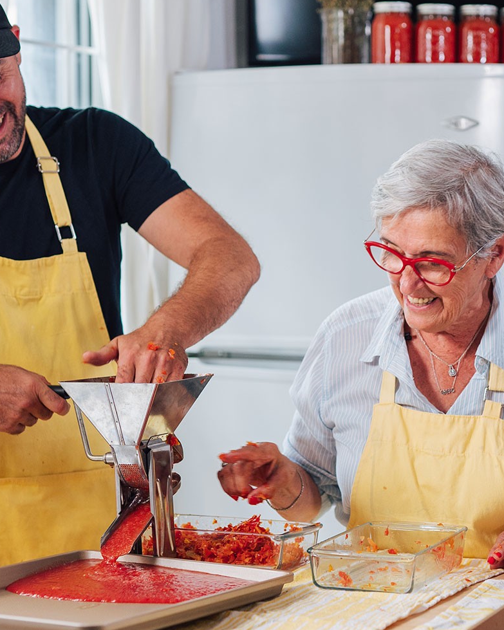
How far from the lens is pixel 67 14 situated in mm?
3336

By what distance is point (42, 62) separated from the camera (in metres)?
3.28

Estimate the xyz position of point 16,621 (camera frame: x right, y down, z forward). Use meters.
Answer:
(-0.25, 0.32, 1.12)

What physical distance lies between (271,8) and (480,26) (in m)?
0.75

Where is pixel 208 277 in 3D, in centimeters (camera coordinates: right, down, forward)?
(-8, -7, 191)

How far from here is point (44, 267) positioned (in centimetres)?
196

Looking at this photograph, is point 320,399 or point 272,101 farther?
point 272,101

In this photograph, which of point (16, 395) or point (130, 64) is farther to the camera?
point (130, 64)

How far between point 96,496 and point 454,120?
1634 millimetres

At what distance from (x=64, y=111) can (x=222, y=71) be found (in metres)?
1.13

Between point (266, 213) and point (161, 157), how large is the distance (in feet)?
3.39

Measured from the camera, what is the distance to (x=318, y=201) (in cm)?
311

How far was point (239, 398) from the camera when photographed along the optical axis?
3.16m

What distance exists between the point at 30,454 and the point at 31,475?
36 millimetres

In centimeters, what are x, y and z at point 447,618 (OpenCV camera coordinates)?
(23, 36, 127)

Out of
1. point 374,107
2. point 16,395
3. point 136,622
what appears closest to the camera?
point 136,622

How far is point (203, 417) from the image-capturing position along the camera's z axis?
3208 millimetres

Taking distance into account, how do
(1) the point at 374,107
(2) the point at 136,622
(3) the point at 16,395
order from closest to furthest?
(2) the point at 136,622 < (3) the point at 16,395 < (1) the point at 374,107

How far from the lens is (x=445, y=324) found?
1811mm

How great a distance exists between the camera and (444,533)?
155 centimetres

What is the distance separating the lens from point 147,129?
3.23 m

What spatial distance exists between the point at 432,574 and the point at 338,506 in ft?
1.81

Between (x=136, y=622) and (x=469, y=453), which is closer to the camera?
(x=136, y=622)
